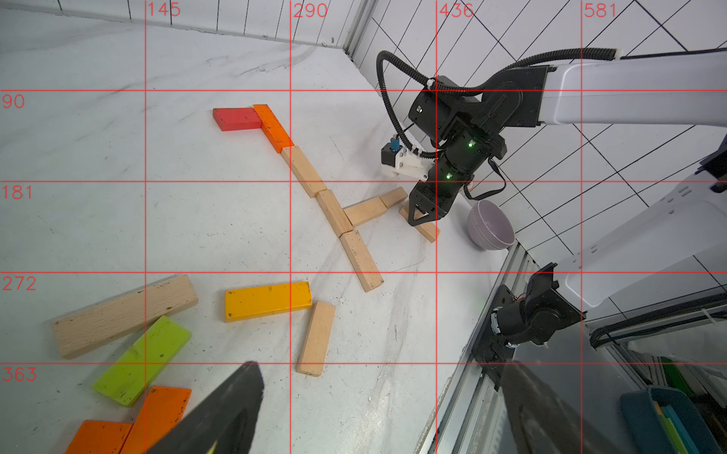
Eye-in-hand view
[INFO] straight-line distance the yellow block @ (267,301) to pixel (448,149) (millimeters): 303
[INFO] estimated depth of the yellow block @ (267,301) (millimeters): 283
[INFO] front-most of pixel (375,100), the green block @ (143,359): green block @ (143,359)
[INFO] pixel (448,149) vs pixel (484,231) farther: pixel (484,231)
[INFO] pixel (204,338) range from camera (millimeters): 250
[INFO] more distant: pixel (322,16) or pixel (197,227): pixel (322,16)
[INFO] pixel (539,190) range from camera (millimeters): 630
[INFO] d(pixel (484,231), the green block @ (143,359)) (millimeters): 540
